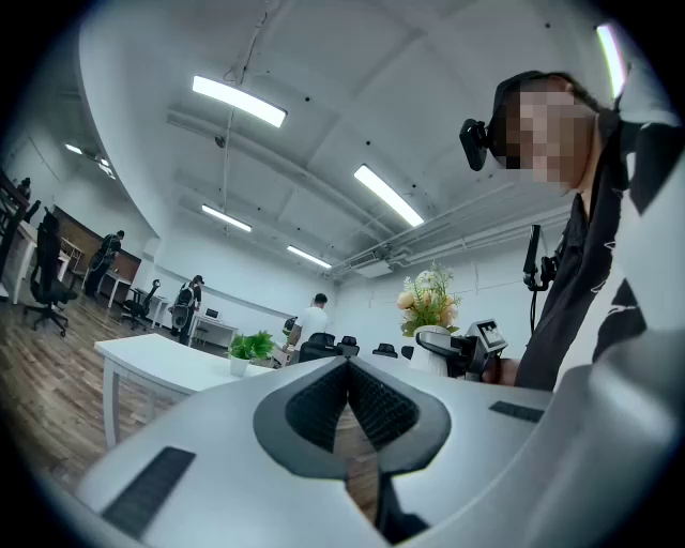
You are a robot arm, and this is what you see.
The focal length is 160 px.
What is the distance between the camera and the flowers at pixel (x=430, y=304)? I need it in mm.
~300 mm
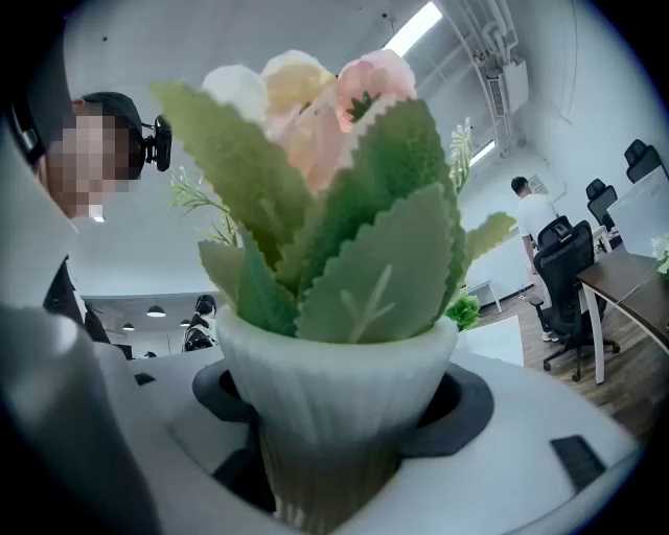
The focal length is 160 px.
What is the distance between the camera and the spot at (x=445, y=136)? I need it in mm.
~2235 mm
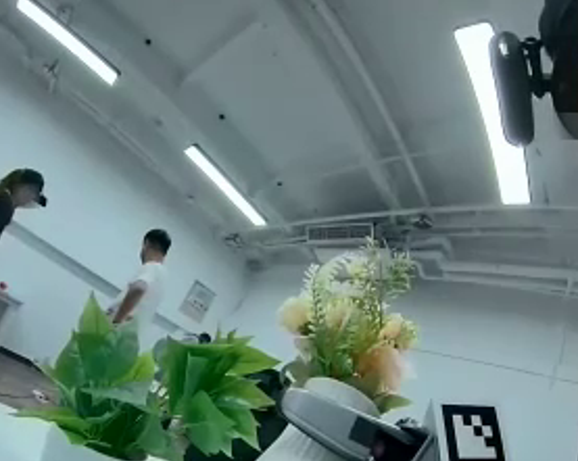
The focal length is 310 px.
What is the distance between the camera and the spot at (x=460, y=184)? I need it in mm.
~3122 mm
